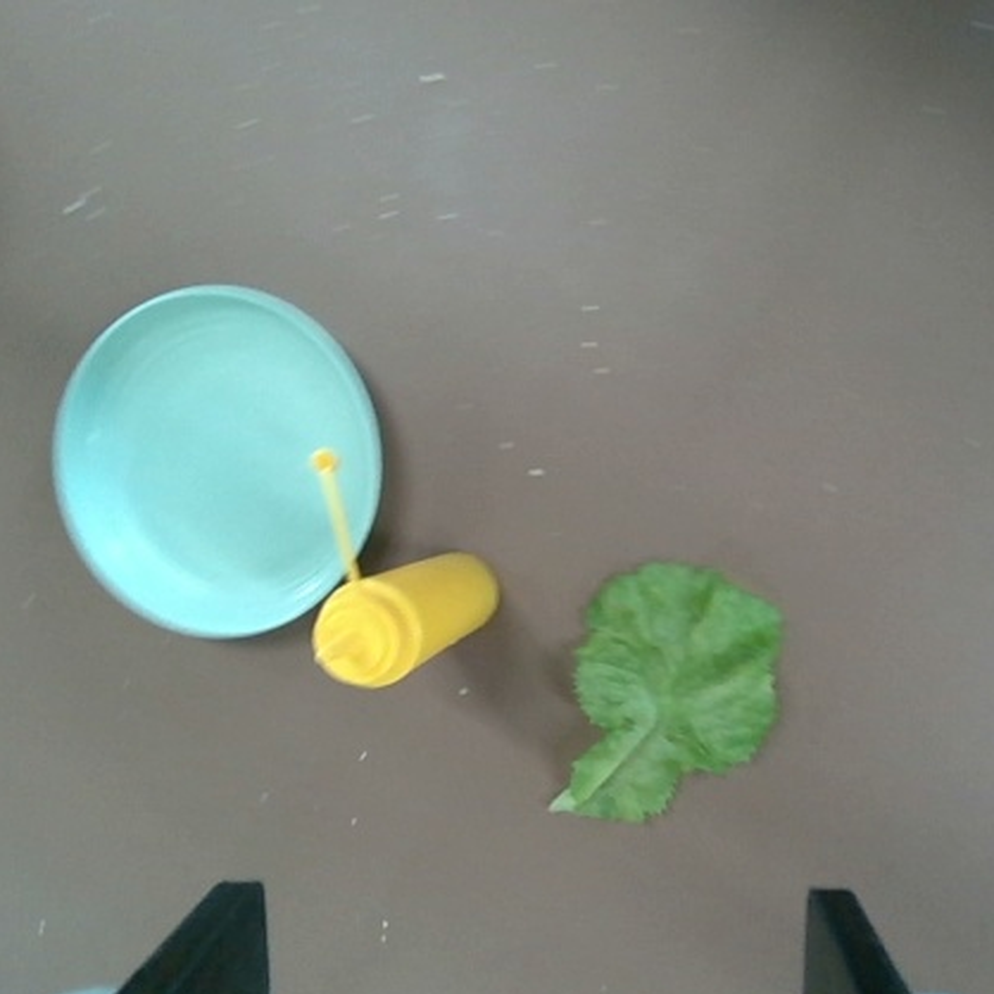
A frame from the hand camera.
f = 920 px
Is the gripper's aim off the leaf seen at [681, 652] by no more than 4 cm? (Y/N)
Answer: N
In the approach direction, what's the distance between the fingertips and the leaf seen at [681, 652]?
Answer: 34.9 cm
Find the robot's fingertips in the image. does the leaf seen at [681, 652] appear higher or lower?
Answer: higher
